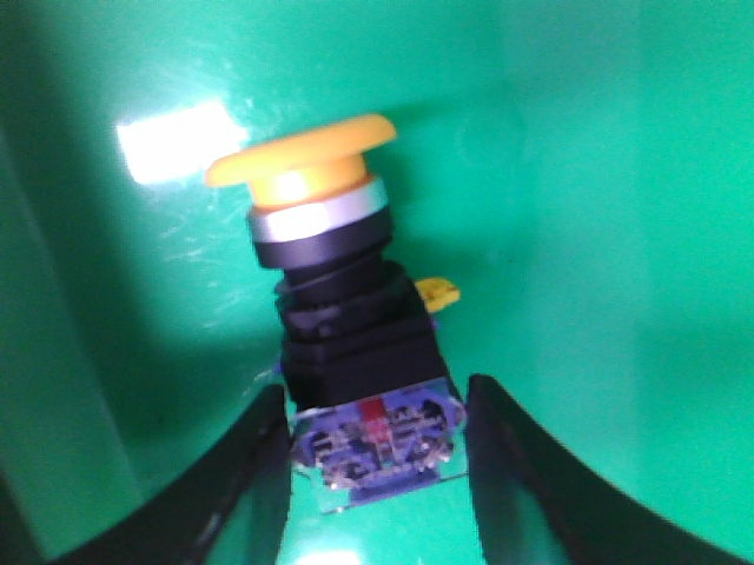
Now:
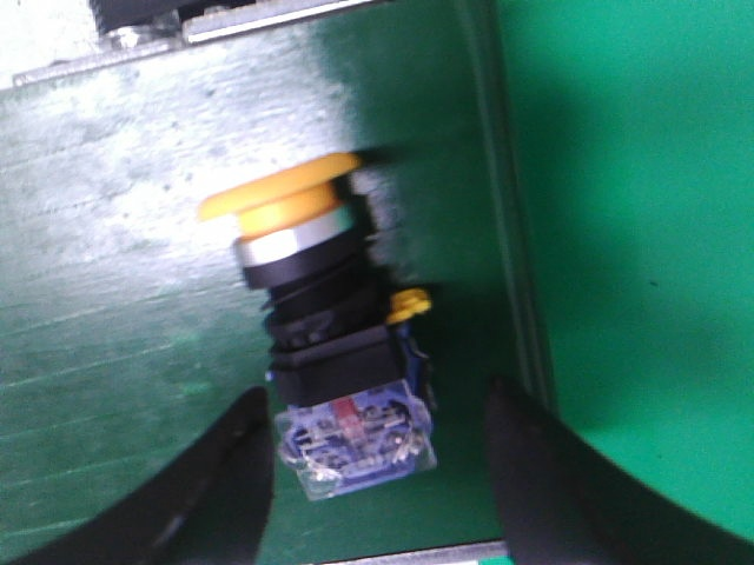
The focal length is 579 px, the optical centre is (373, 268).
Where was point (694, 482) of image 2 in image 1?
out of view
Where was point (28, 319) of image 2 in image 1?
out of view
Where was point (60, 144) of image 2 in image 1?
out of view
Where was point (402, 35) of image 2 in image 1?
out of view
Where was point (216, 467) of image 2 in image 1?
on the gripper
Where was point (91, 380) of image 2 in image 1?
out of view
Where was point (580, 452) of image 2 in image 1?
on the gripper
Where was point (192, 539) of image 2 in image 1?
on the gripper
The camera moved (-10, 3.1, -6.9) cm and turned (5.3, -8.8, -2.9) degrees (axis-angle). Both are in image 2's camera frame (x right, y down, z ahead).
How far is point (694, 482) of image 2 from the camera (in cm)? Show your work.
In image 1: out of view, so can't triangulate
Estimated depth ≈ 23.0 cm
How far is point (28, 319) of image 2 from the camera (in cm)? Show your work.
In image 1: out of view, so can't triangulate
Estimated depth ≈ 16.6 cm
